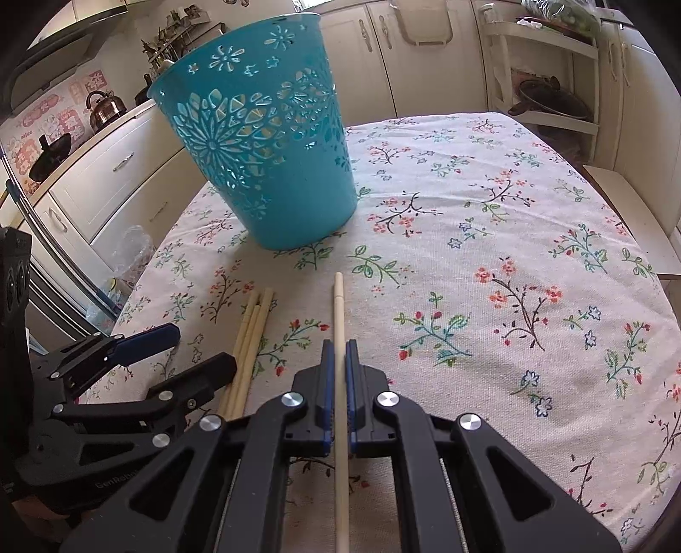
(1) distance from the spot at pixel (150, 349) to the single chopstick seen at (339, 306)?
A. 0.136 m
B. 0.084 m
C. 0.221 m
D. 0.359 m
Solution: A. 0.136 m
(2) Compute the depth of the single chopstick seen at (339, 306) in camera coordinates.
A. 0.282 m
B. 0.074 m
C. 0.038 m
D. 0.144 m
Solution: D. 0.144 m
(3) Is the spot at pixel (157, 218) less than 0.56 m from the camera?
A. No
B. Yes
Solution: A. No
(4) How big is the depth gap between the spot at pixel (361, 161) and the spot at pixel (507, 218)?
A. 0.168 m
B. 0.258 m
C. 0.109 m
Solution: C. 0.109 m
